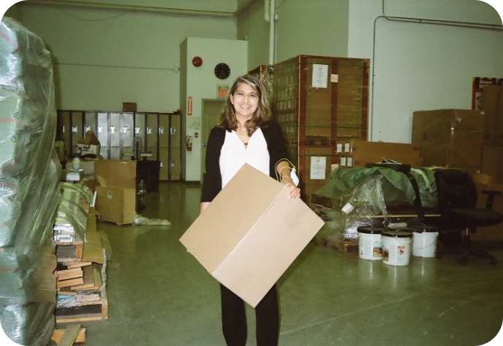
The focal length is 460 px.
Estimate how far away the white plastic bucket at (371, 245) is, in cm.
430.1
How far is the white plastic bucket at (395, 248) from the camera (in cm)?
412.9
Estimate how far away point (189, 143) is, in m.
10.898
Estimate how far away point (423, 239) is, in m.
4.441
